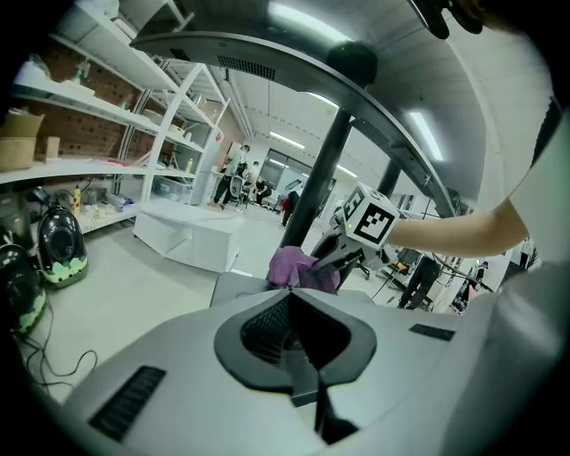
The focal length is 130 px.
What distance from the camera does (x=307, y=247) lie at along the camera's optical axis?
2887 mm

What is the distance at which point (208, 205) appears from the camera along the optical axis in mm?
2742

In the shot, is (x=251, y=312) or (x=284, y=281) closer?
(x=251, y=312)

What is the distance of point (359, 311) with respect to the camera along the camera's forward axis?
0.222 ft

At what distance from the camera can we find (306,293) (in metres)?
0.095

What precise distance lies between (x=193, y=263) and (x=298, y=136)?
4677mm

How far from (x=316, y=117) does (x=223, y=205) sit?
3090mm

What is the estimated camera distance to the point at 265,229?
285.9 centimetres

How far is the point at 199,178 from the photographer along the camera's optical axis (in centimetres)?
204.8

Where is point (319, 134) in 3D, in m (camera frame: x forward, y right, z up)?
(3.421, 0.962, 2.648)

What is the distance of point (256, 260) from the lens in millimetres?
1565

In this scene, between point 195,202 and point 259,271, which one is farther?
point 195,202

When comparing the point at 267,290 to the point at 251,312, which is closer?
the point at 251,312

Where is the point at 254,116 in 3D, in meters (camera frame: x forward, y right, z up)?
(3.535, -1.018, 3.466)

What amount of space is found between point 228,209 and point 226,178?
2.411ft

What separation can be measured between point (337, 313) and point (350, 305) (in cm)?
1.4

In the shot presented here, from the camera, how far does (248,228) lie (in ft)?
8.119
